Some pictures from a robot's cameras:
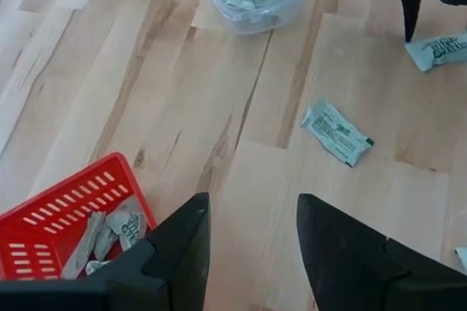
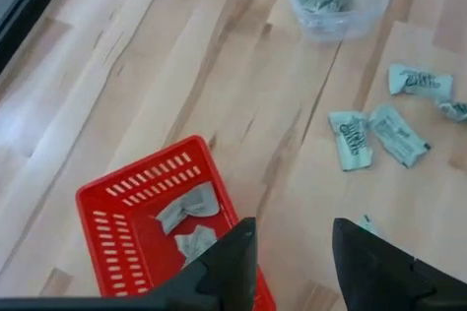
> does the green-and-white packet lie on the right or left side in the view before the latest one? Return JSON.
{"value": "right"}
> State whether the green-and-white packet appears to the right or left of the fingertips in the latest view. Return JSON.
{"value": "right"}
